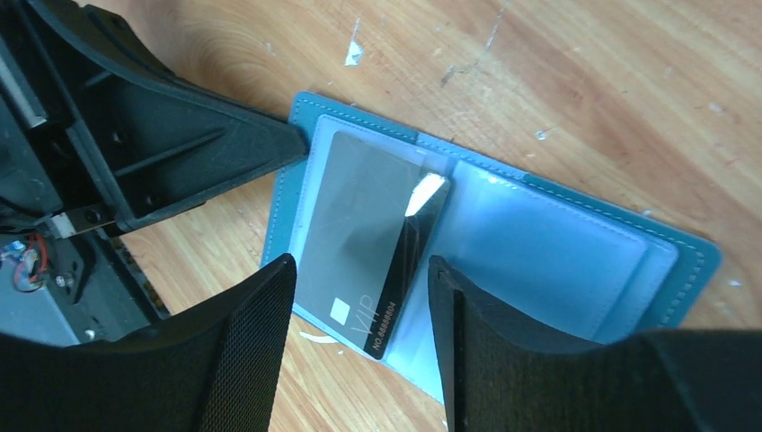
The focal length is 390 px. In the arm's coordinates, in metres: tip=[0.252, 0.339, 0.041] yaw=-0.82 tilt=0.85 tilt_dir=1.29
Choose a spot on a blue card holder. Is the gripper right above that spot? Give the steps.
Blue card holder: pixel (609, 272)
Going straight down, the gripper lands at: (379, 256)
Gap right in the picture ≈ 0.083 m
Gap up in the picture ≈ 0.006 m (measured in the arm's xy plane; from this camera angle, the point appears below the landing spot)
Picture right, in the arm's axes = (cos(yaw), sin(yaw)) = (cos(-0.82), sin(-0.82)) = (0.682, -0.731)
Picture up, in the arm's axes = (-sin(yaw), cos(yaw)) = (0.731, 0.682)
Move = gap right × picture right + gap up × picture up = 0.083 × (0.682, -0.731) + 0.006 × (0.731, 0.682) = (0.061, -0.057) m
Target = tip + move = (0.252, 0.339) + (0.061, -0.057) = (0.313, 0.282) m
Length of the move = √(0.061² + (-0.057)²) = 0.083 m
Lined up (within 0.02 m)? 0.083 ≥ 0.02, so no
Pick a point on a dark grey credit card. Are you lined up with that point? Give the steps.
Dark grey credit card: pixel (382, 197)
Going straight down, the gripper lands at: (379, 256)
Gap right in the picture ≈ 0.001 m
Gap up in the picture ≈ 0.025 m
Picture right, in the arm's axes = (cos(yaw), sin(yaw)) = (cos(-0.82), sin(-0.82)) = (0.682, -0.731)
Picture up, in the arm's axes = (-sin(yaw), cos(yaw)) = (0.731, 0.682)
Move = gap right × picture right + gap up × picture up = 0.001 × (0.682, -0.731) + 0.025 × (0.731, 0.682) = (0.019, 0.016) m
Target = tip + move = (0.252, 0.339) + (0.019, 0.016) = (0.271, 0.355) m
Length of the move = √(0.019² + 0.016²) = 0.025 m
Lined up (within 0.02 m)? 0.025 ≥ 0.02, so no
